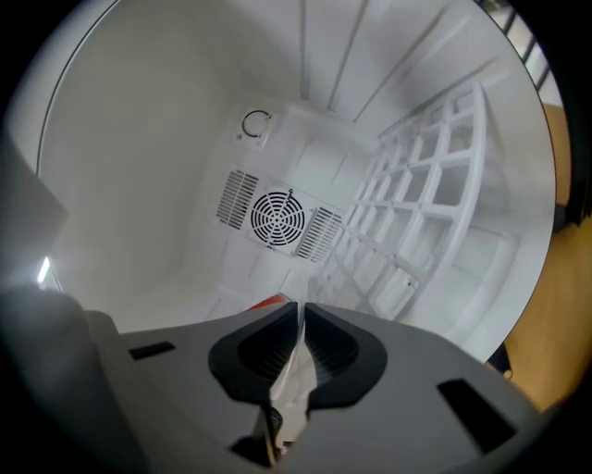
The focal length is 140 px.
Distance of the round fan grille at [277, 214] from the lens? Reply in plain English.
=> Looking through the camera, the round fan grille at [277, 214] is about 199mm away.
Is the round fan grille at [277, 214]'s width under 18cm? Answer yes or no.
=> Yes
